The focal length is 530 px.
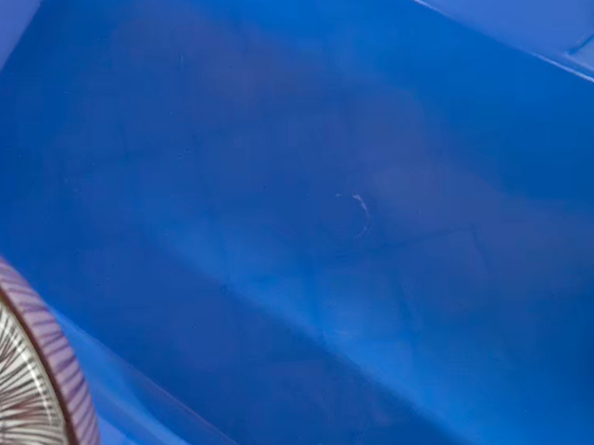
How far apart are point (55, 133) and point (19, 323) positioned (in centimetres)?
21.4

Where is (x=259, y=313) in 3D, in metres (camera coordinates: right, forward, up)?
(-0.020, 0.260, -0.040)

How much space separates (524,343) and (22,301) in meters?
0.237

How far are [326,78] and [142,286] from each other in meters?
0.132

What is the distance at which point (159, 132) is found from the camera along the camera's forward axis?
10.61 inches

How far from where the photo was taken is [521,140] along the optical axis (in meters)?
0.289

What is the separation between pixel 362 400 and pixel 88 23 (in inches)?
8.80

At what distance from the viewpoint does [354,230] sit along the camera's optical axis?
27.2 cm

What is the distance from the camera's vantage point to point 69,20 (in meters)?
0.273

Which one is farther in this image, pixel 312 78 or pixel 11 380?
pixel 312 78

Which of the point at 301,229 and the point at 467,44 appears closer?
the point at 301,229

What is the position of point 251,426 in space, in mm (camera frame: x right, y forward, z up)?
(-23, 250, -87)

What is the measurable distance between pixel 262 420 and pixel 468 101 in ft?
0.548

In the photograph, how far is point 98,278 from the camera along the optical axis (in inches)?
9.95

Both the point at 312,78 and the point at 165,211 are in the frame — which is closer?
the point at 165,211

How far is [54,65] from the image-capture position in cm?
26.8

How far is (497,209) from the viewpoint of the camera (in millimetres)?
282

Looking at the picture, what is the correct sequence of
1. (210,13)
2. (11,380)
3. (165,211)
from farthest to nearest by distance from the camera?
(210,13) > (165,211) > (11,380)

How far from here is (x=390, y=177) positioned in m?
0.279

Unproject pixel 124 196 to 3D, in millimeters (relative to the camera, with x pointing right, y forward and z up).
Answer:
(-87, 261, 13)

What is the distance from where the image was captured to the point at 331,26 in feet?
0.947

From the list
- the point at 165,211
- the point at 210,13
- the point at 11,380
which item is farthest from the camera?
the point at 210,13

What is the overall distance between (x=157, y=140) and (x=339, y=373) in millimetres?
135
